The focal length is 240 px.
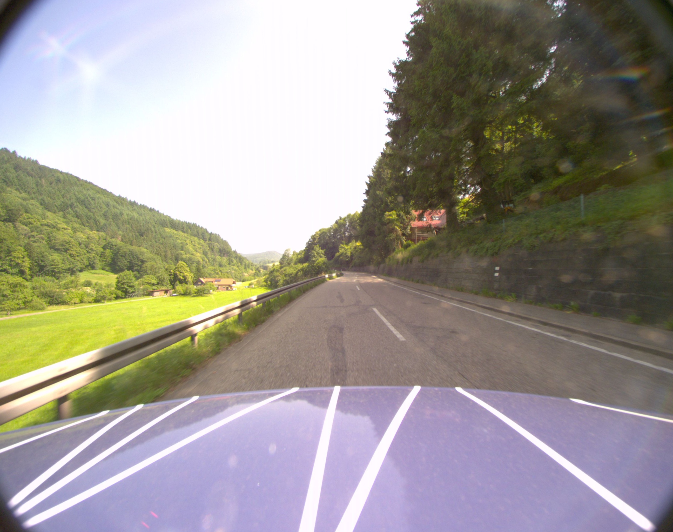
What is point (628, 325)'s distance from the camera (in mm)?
5452

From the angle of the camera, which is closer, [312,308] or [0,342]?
[312,308]

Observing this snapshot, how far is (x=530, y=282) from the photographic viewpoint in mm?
8441

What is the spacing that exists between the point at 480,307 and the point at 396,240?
1384 inches

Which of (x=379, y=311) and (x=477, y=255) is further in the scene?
(x=477, y=255)

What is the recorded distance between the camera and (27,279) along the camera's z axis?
74.5 meters

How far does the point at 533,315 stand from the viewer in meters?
7.63

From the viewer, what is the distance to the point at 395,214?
4341 cm

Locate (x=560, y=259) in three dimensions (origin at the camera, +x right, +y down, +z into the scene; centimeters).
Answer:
(699, -29, 740)

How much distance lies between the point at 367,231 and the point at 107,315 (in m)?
70.1

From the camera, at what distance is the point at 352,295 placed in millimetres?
14839

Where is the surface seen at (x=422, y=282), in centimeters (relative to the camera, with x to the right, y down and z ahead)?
(692, 116, 1941)

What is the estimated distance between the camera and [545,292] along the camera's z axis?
776 cm

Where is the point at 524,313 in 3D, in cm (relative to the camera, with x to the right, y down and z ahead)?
(626, 150, 793)

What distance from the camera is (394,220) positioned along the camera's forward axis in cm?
3974

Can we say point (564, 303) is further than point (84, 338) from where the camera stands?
No

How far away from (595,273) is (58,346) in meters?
56.7

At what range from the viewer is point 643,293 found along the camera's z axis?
17.3 feet

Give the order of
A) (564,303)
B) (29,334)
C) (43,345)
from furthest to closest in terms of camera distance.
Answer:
(29,334), (43,345), (564,303)

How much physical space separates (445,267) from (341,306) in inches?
349

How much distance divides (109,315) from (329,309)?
79543mm

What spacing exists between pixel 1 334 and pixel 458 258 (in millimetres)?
77309

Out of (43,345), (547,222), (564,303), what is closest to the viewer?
(564,303)
